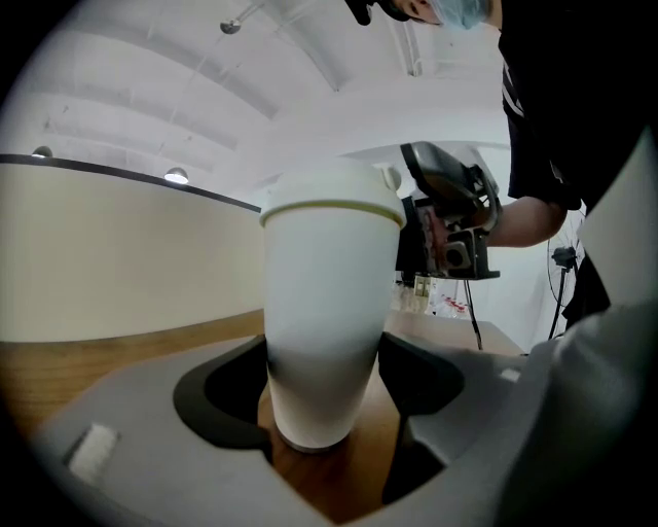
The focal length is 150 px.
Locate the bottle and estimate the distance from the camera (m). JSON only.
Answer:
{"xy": [324, 310], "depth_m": 0.063}

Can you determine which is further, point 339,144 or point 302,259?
point 339,144

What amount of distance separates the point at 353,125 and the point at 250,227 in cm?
219.9

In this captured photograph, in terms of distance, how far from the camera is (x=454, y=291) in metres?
1.949

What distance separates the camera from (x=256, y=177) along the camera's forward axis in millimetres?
2644

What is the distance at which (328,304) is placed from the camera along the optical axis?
0.063m

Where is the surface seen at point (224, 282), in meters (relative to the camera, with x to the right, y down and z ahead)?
(-0.242, 0.051, 0.328)

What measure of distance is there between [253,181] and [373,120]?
2.355m

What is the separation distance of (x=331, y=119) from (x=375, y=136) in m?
0.843

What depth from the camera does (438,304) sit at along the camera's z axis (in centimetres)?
177.4

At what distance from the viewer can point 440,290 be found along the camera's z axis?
6.803 feet

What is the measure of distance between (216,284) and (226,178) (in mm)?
4414

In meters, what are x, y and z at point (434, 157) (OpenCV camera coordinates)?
(0.066, -0.063, 0.074)

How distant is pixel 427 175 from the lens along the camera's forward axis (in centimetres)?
7.7

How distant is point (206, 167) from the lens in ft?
11.487

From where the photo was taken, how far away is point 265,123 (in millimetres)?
2571

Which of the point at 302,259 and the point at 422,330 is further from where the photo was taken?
the point at 422,330

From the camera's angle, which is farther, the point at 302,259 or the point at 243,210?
the point at 243,210
